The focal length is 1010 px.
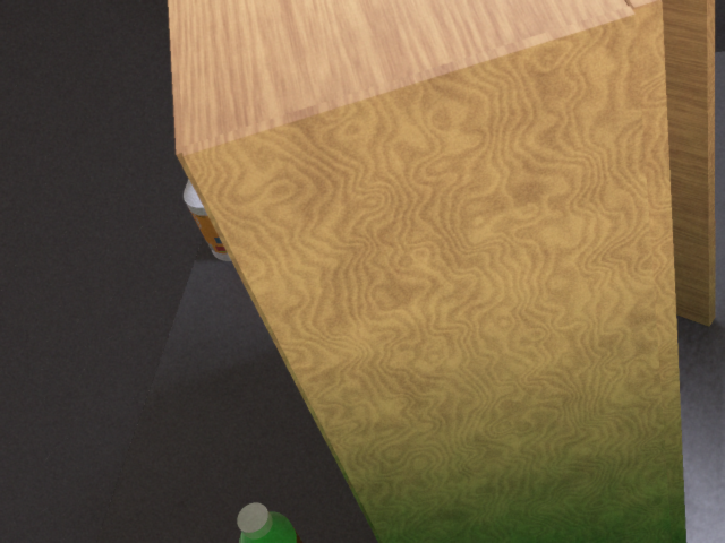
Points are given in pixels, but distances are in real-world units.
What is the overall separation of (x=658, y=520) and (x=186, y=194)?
2.381ft

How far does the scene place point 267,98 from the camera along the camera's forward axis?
19.71 inches

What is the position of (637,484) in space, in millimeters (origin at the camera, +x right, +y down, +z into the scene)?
(211, 164, 777)

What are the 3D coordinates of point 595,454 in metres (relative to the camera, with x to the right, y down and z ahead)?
(0.169, 0.133, 0.736)

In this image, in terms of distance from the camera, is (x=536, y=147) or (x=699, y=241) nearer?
(x=536, y=147)

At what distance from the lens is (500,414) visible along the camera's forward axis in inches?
26.82

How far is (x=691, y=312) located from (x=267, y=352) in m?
0.492

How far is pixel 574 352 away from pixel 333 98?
0.256 meters

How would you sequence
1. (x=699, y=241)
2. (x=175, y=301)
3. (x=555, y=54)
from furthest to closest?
(x=175, y=301)
(x=699, y=241)
(x=555, y=54)

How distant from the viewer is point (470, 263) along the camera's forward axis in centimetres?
57.2

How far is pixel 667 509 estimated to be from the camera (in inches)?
31.98

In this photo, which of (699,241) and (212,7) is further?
(699,241)

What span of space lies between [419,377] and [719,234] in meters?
0.662

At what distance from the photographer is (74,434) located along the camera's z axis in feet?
8.046

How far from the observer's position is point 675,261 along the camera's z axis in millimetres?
1045

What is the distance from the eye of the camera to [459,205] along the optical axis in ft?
1.767

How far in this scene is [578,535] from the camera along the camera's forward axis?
0.819 meters

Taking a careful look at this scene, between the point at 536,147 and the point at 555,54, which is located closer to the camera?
the point at 555,54

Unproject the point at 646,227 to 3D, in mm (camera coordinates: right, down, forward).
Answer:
(161, -25, 575)

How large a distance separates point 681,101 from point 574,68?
0.435 metres

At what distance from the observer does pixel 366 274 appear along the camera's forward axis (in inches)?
22.23

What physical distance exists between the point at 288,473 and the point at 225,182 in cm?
65.8

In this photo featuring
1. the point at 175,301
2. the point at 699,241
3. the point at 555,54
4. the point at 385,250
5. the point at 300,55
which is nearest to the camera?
the point at 555,54
